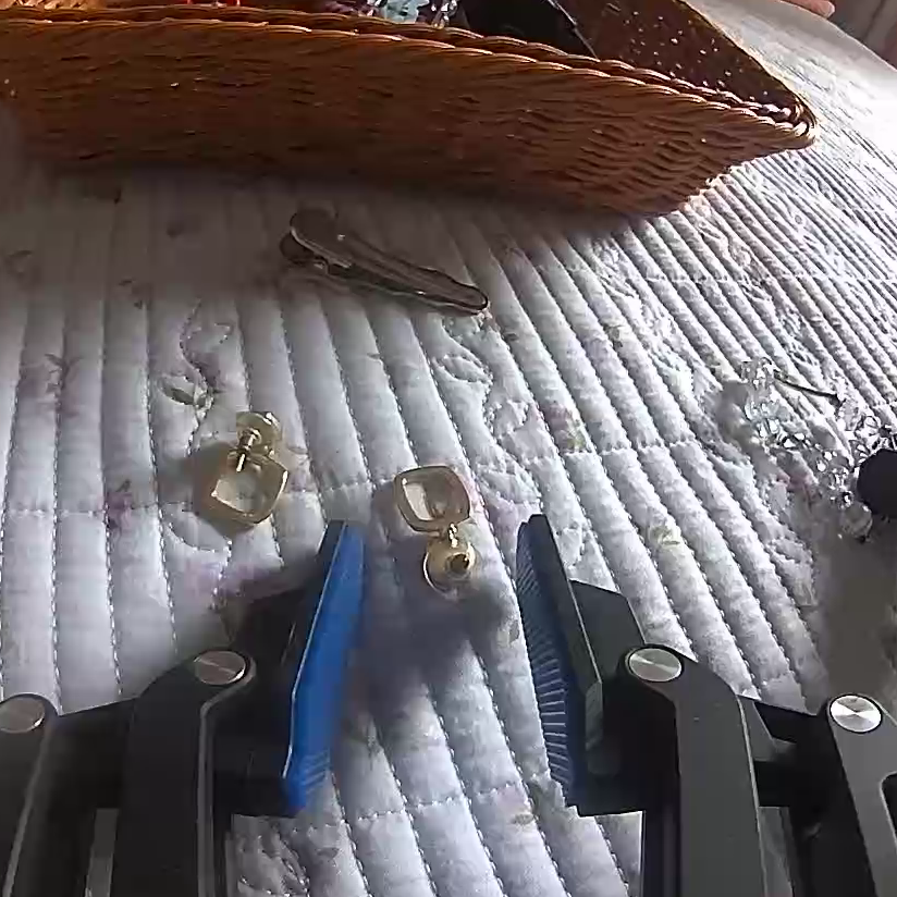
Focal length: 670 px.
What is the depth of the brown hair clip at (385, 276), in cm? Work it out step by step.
Physical span ≈ 5.0 cm
Opposite edges: (289, 228), (460, 314)
Apparent span = sqrt((460 - 289)^2 + (314 - 228)^2) = 191 px
Depth = focal length * physical span / apparent span = 670 * 5.0 / 191 = 17.5 cm
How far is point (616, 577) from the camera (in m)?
0.13
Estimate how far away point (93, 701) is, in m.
0.09
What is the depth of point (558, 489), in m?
0.15
